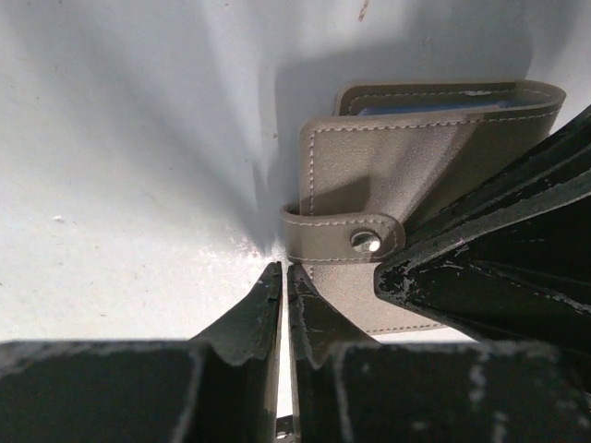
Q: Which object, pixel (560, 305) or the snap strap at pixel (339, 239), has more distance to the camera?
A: The snap strap at pixel (339, 239) is the farther one.
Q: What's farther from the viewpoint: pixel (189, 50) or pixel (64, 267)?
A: Pixel (64, 267) sits farther back.
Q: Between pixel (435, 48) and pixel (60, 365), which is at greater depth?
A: Pixel (435, 48) is further.
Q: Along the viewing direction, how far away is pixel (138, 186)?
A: Looks like 124 millimetres.
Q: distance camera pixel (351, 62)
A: About 114 millimetres.
